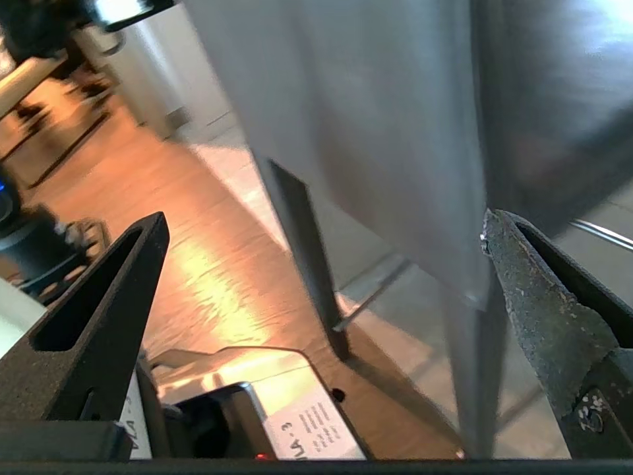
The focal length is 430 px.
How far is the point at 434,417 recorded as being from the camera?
0.75m

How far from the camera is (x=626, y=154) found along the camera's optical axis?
0.33 m

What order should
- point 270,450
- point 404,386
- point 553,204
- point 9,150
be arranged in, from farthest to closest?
1. point 9,150
2. point 404,386
3. point 270,450
4. point 553,204

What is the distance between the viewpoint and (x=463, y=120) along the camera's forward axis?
21.3 cm

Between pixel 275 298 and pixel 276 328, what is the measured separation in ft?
0.28

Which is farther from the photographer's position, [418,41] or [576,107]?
[576,107]

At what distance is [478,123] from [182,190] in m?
1.40

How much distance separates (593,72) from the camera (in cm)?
36.2

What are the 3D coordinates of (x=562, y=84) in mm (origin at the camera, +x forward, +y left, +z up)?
(362, -204, 128)

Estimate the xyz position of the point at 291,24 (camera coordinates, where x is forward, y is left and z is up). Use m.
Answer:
(0.276, 0.017, 0.139)

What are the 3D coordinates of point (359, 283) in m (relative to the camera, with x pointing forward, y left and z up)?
(0.996, -0.099, -0.106)

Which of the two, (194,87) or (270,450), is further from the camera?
(194,87)

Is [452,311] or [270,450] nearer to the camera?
[452,311]

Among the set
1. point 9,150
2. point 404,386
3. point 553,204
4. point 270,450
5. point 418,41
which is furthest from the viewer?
point 9,150

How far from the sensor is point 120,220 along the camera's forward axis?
1503 millimetres

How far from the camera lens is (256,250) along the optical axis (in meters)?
1.16

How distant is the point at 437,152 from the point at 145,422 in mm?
367

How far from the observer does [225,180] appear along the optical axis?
4.748 ft

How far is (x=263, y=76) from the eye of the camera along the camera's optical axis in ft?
1.20

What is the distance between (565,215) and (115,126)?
226.9 centimetres

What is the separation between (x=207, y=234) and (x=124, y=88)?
90.7 cm

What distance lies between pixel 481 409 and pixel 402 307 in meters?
0.47

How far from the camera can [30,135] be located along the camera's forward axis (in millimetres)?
2560
